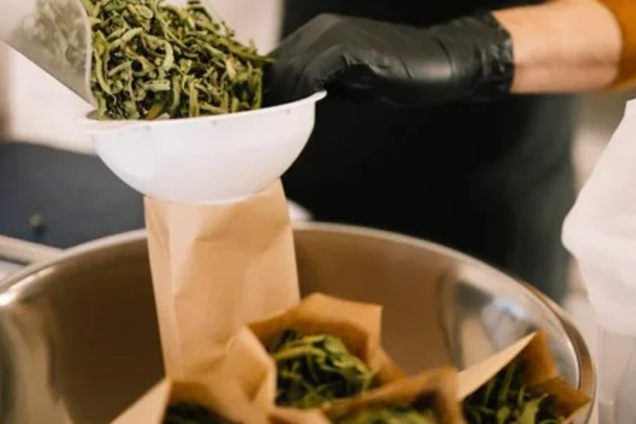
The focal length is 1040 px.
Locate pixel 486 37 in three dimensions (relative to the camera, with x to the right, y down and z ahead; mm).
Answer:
(137, -142, 840)

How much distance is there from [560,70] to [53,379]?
0.49 meters

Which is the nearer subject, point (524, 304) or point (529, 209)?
point (524, 304)

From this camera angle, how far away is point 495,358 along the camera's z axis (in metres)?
0.61

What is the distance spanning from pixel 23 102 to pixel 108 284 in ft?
2.27

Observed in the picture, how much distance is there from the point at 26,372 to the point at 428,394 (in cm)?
32

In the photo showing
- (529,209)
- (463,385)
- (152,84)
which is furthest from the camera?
(529,209)

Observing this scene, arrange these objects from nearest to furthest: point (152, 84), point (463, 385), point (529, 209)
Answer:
1. point (463, 385)
2. point (152, 84)
3. point (529, 209)

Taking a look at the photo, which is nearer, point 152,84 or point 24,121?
point 152,84

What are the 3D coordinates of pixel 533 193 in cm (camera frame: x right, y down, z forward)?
(24, -2, 113)

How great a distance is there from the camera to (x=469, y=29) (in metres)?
0.84

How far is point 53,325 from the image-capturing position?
2.45 ft

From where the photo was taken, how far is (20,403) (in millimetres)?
715

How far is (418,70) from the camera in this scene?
778 millimetres

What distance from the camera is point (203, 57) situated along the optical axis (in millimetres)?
734

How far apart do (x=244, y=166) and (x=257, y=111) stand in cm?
3

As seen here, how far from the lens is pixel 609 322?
20.8 inches

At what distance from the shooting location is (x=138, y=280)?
2.58 ft

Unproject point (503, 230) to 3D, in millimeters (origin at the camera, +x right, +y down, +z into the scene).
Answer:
(201, 20, 1122)

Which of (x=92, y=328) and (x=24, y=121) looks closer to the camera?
(x=92, y=328)

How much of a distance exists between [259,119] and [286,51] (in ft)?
0.49

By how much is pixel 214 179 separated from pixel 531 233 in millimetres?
584

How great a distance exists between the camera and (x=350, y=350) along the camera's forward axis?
24.1 inches
